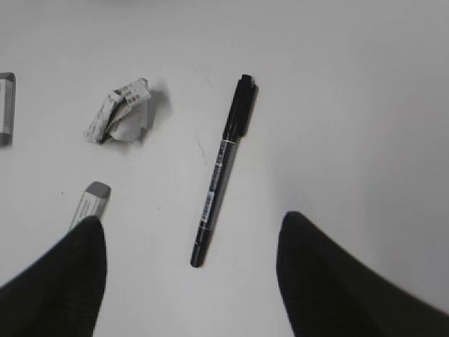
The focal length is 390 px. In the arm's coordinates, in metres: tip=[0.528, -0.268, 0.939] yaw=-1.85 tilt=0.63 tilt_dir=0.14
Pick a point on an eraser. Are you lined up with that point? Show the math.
Eraser: at (2, 83)
Spot straight below the gripper: (251, 230)
Offset right in the image ≈ -0.201 m
Offset up in the image ≈ 0.119 m
Image right, in the arm's axes = (cos(yaw), sin(yaw)) = (cos(-1.85), sin(-1.85)) = (-0.276, -0.961)
Image up, in the arm's axes = (-sin(yaw), cos(yaw)) = (0.961, -0.276)
Move = offset right · image right + offset up · image up = -0.201 · (-0.276, -0.961) + 0.119 · (0.961, -0.276) = (0.170, 0.160) m
Target = tip + move = (0.528, -0.268) + (0.170, 0.160) = (0.698, -0.108) m
Length of the move = √(0.170² + 0.160²) = 0.233 m
Lined up (within 0.02 m)? 0.233 ≥ 0.02, so no
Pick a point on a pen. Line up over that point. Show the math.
Pen: at (239, 114)
Spot straight below the gripper: (251, 230)
Offset right in the image ≈ -0.006 m
Offset up in the image ≈ 0.079 m
Image right, in the arm's axes = (cos(yaw), sin(yaw)) = (cos(-1.85), sin(-1.85)) = (-0.276, -0.961)
Image up, in the arm's axes = (-sin(yaw), cos(yaw)) = (0.961, -0.276)
Move = offset right · image right + offset up · image up = -0.006 · (-0.276, -0.961) + 0.079 · (0.961, -0.276) = (0.078, -0.016) m
Target = tip + move = (0.528, -0.268) + (0.078, -0.016) = (0.606, -0.284) m
Length of the move = √(0.078² + (-0.016)²) = 0.080 m
Lined up before the move (within 0.02 m)? 0.080 ≥ 0.02, so no
